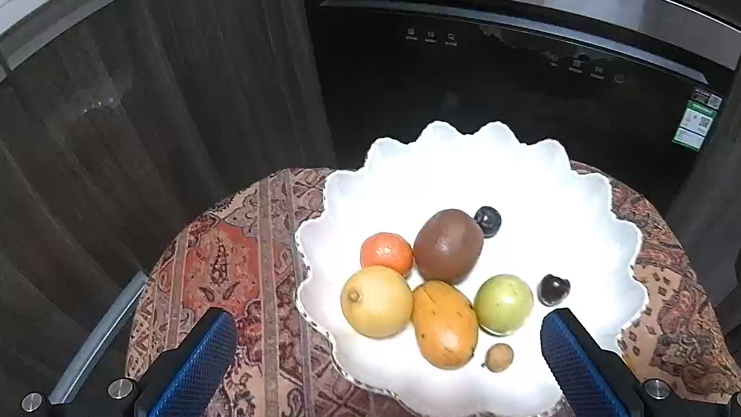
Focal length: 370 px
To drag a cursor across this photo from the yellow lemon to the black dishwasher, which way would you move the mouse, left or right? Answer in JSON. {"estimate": "right"}
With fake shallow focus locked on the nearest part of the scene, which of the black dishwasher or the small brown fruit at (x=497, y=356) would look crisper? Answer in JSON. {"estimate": "the small brown fruit"}
